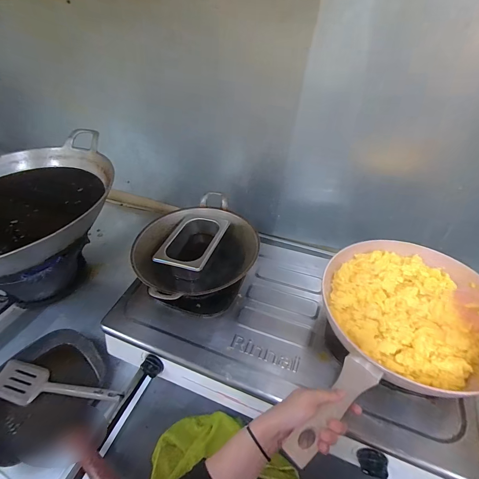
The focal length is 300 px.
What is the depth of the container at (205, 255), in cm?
67.8
